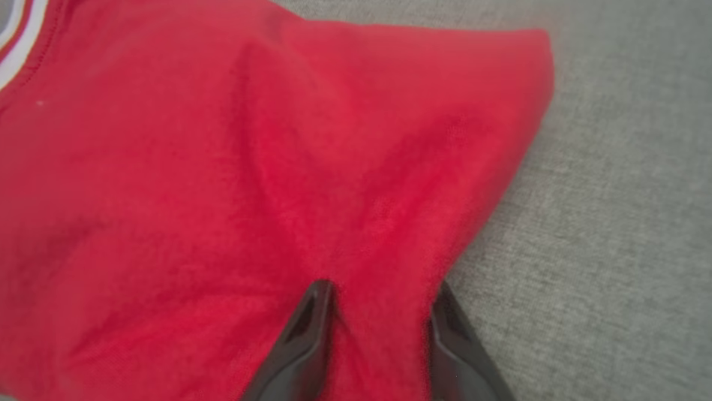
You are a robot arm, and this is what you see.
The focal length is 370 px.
<question>depth of the spot at pixel (501,236)
In cm, please. Digits only.</question>
<answer>9.5</answer>
<question>quick check: the spot at pixel (669,68) or the spot at pixel (521,287) closer to cam?</question>
<answer>spot at pixel (521,287)</answer>
<question>From the camera, how far is the spot at pixel (546,148)? In cm, please. Digits only.</question>
<answer>10.7</answer>
<question>the camera and the spot at pixel (532,347) more than 10 centimeters apart?</question>
<answer>no</answer>
